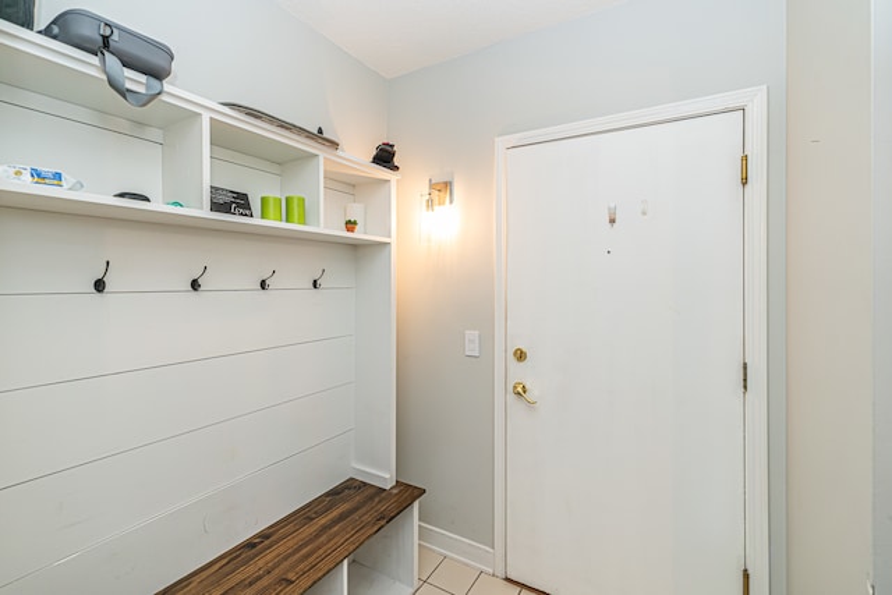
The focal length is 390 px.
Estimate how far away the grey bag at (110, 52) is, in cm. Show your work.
Edge pixels: (60, 13), (161, 94)
Physical size ≈ 31.5 cm
Size in the image = √((161 - 60)² + (94 - 13)²) = 129 px
Distance = focal length · physical size / size in the image = 390 · 31.5 / 129 = 95.2 cm
